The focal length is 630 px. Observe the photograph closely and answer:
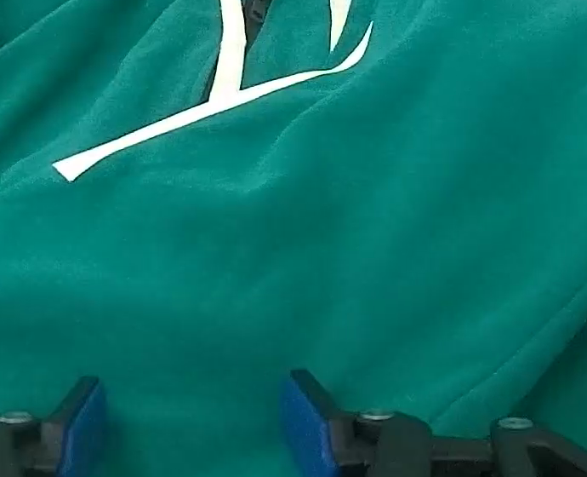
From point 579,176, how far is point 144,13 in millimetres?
297

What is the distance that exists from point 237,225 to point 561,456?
127 millimetres

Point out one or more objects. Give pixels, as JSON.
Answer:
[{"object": "large green hoodie", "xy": [184, 191]}]

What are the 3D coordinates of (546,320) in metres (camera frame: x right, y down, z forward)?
(0.067, 0.021, 0.156)

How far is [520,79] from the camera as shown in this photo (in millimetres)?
204

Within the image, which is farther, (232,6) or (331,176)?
(232,6)

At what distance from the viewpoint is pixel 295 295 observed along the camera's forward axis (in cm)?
18.2

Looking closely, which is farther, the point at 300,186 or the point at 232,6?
the point at 232,6

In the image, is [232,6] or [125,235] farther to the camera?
[232,6]

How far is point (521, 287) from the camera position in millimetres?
168

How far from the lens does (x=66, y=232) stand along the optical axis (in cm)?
19.8

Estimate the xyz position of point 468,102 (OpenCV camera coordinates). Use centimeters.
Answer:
(6.0, -4.5, 20.4)

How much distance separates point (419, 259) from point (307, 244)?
0.034m

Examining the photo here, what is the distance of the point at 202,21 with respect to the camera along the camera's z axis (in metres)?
0.361

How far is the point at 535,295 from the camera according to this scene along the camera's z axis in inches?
6.40

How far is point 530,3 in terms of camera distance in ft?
0.753

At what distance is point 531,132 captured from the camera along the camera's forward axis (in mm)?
197

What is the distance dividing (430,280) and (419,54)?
0.303 ft
